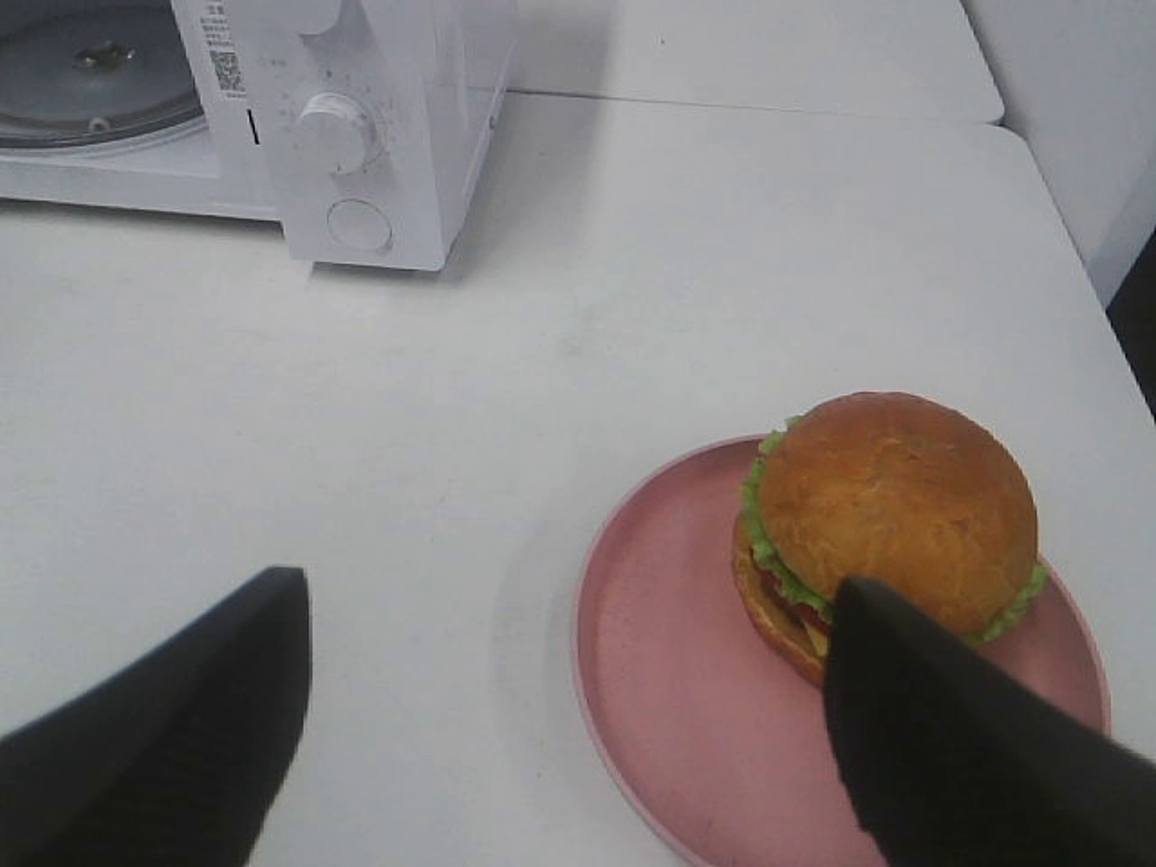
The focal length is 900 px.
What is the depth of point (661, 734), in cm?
35.6
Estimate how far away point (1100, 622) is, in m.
0.401
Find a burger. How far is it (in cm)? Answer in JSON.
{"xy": [889, 533], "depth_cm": 31.6}
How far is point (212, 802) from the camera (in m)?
0.085
